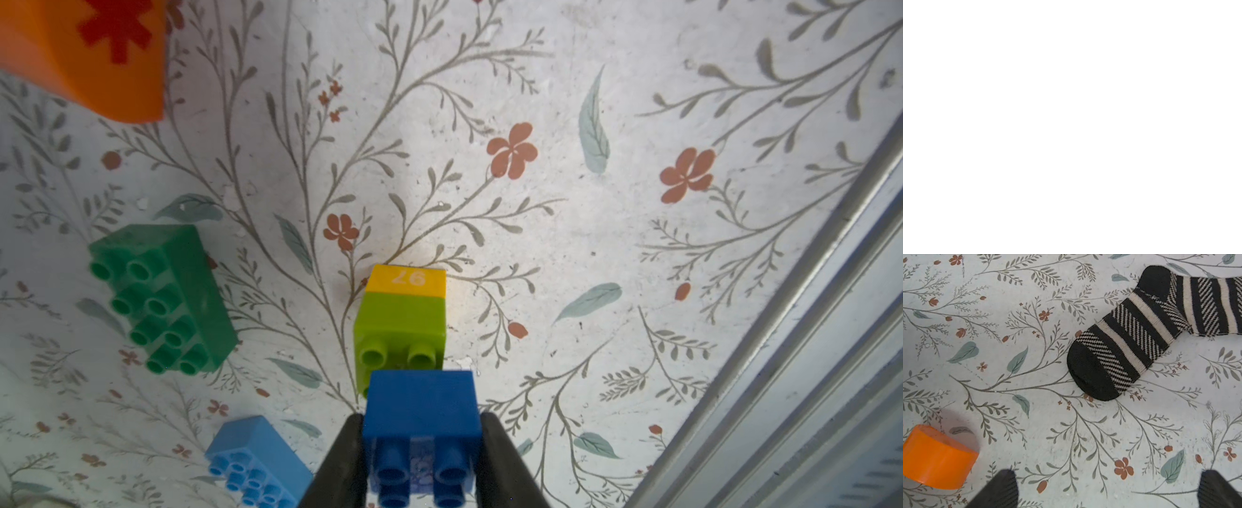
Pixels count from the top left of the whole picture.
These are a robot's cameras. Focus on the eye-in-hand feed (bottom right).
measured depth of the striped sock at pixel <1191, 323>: 0.28 m
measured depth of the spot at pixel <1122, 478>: 0.26 m
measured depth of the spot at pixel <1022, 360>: 0.30 m
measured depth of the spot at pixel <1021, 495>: 0.27 m
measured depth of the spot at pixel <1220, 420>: 0.26 m
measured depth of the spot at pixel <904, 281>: 0.34 m
